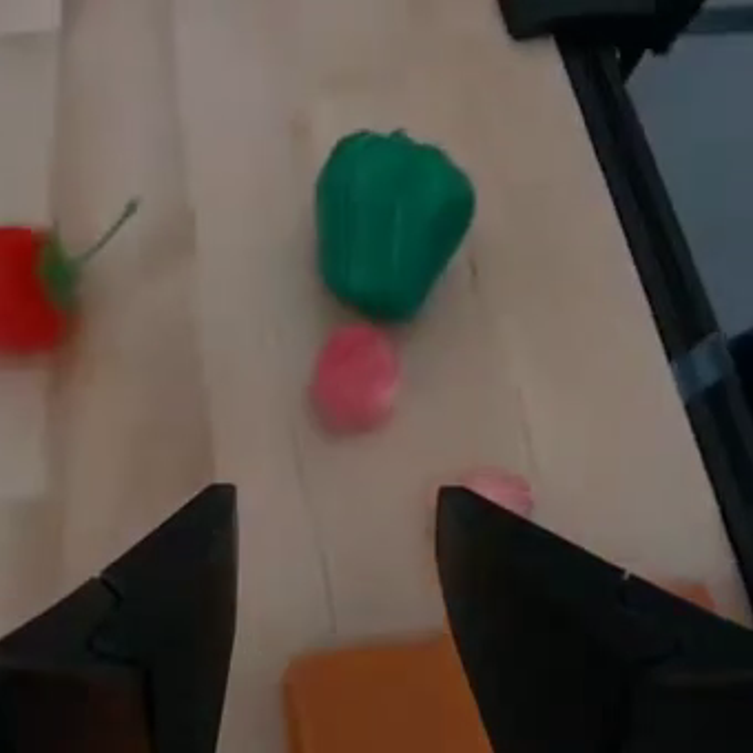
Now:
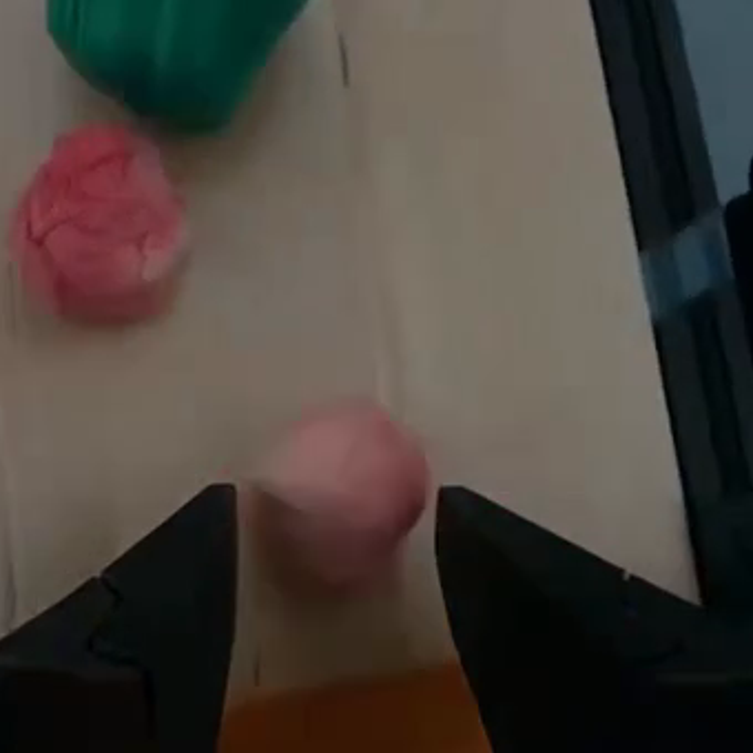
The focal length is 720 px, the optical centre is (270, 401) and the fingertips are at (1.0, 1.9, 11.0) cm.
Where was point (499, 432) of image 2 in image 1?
[592, 476]
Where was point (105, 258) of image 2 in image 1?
[362, 394]
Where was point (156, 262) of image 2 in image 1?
[386, 395]
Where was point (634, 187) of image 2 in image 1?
[660, 319]
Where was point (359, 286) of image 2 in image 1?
[498, 399]
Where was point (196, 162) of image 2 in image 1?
[403, 343]
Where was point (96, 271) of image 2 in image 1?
[357, 402]
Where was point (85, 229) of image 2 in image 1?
[351, 380]
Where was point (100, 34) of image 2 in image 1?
[357, 282]
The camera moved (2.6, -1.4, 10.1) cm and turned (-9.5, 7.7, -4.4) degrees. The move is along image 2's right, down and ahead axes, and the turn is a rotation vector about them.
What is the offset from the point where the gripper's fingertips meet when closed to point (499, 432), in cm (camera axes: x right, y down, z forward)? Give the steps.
Same point in image 1: (592, 476)
Lens distortion: small
With the camera's turn undone = (592, 476) rotated by (9.5, -7.7, 4.4) degrees = (479, 375)
Disparity in y = 375 - 432 = -57 px
Pixels from centre = 375 - 401 = -26 px
Depth = (focal length * move down - pixels from centre * move ahead) / disparity = (720 * (-1.4) - (-26) * 10.1) / (-57) = (-1008 - (-262.6)) / (-57) = -745.4 / (-57) = 13.1 cm
Right of the camera = (x - centre x) * depth / focal length = (499 - 270) * 13.1 / 720 = 4.2 cm
Down from the camera = (y - centre y) * depth / focal length = (432 - 401) * 13.1 / 720 = 0.6 cm
Offset = (right, down, depth) - fingertips = (4.2, 0.6, 13.1) - (1.0, 1.9, 11.0) = (3.2, -1.3, 2.1) cm
Is that point where the fingertips would close? no
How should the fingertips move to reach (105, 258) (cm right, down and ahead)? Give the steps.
Same point in image 1: (362, 394)
Lens distortion: small
With the camera's turn undone = (362, 394) rotated by (9.5, -7.7, 4.4) degrees = (270, 277)
Disparity in x = 270 - 105 = 165 px
Pixels from centre = 270 - 270 = 0 px
Depth = (focal length * move right - pixels from centre * move ahead) / disparity = (720 * 2.6 - 0 * 10.1) / 165 = (1872 - 0) / 165 = 1872 / 165 = 11.3 cm
Right of the camera = (x - centre x) * depth / focal length = (105 - 270) * 11.3 / 720 = -2.6 cm
Down from the camera = (y - centre y) * depth / focal length = (258 - 401) * 11.3 / 720 = -2.2 cm
Offset = (right, down, depth) - fingertips = (-2.6, -2.2, 11.3) - (1.0, 1.9, 11.0) = (-3.6, -4.1, 0.3) cm
Is that point where the fingertips would close? no
